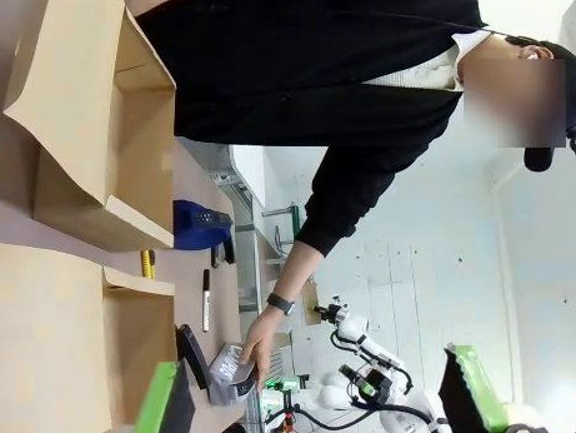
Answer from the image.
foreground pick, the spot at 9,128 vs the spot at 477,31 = spot at 9,128
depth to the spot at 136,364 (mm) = 543
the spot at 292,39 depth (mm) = 711
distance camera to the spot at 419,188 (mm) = 3316
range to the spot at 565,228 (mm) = 2258
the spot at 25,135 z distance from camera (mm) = 397
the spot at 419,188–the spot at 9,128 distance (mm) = 3202
